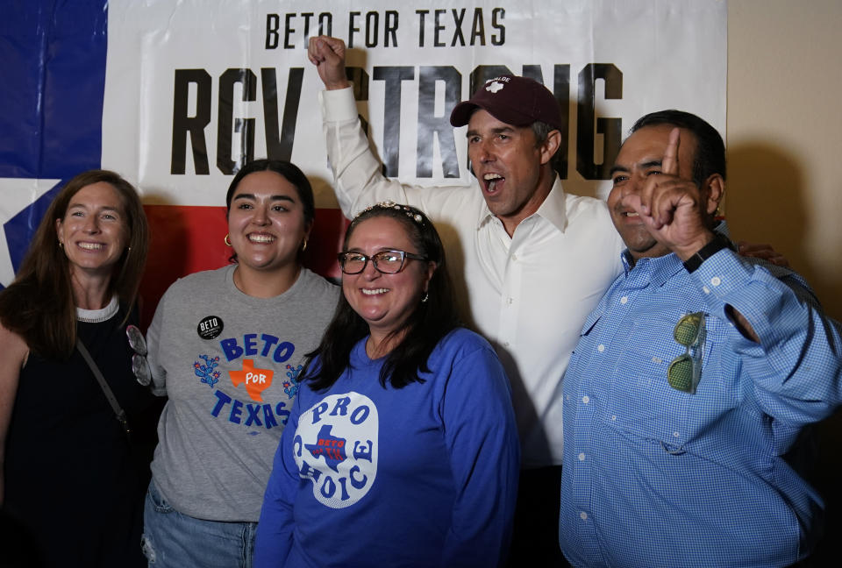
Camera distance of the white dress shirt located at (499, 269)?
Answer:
160 cm.
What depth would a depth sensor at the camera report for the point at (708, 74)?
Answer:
186 cm.
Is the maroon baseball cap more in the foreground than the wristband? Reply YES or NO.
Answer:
NO.
